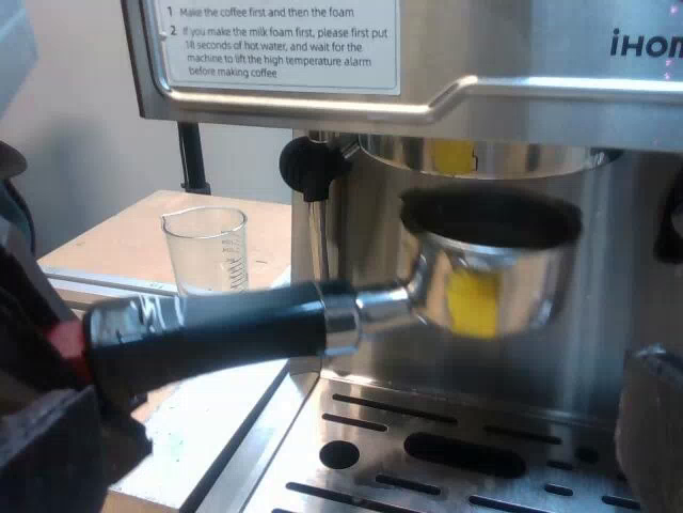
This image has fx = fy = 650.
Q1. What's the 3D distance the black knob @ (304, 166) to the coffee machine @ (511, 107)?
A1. 0.148 m

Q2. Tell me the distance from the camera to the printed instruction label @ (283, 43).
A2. 0.177 m

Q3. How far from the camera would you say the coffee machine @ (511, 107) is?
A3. 0.167 m

